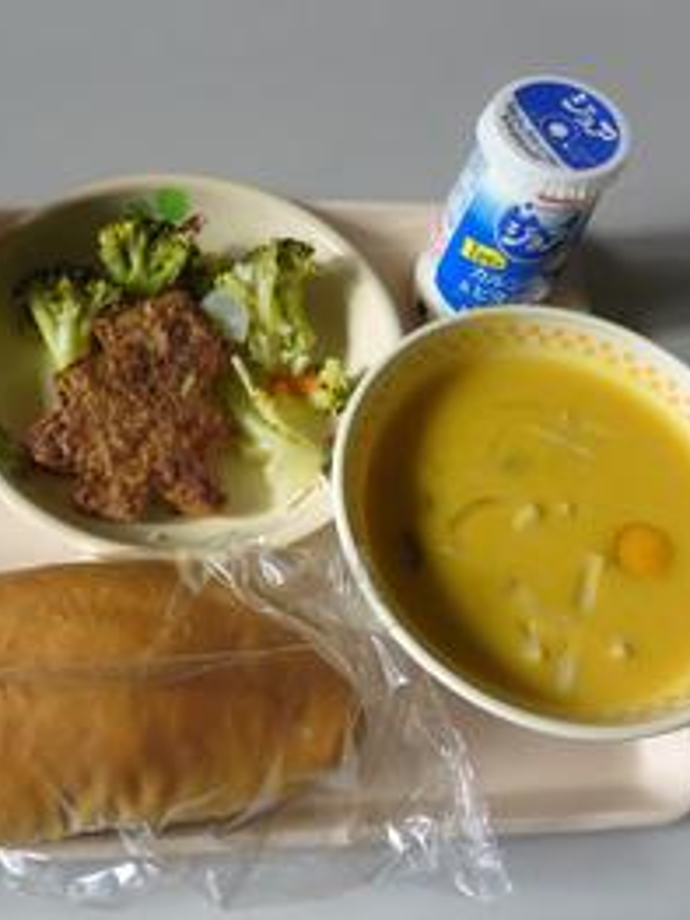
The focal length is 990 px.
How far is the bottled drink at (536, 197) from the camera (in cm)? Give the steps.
Edges: (572, 79), (437, 316)
Actual size ≈ 10.1 cm
Size in the image = √((572 − 437)² + (316 − 79)²) = 273 px
Distance from the camera = focal length × actual size ÷ size in the image = 990 × 10.1 ÷ 273 = 36.6 cm
